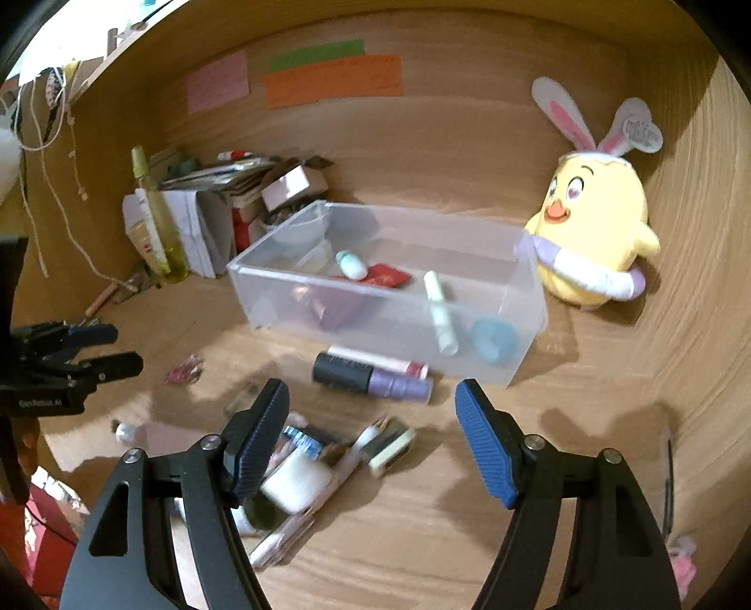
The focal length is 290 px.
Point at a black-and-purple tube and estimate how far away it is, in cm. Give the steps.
Location: (371, 378)
Endpoints: (313, 366), (430, 395)
Apparent size = √((430 - 313)² + (395 - 366)²) = 121 px
Actual size ≈ 8.9 cm
Depth = focal length · actual size / apparent size = 290 · 8.9 / 121 = 21.3 cm
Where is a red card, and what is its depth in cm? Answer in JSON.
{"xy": [387, 276], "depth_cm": 32.8}
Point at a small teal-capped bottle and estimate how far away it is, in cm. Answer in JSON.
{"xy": [351, 264], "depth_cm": 32.8}
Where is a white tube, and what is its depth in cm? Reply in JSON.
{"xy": [441, 315], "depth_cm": 18.8}
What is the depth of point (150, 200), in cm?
29.3
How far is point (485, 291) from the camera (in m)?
0.313
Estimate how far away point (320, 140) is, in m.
0.370
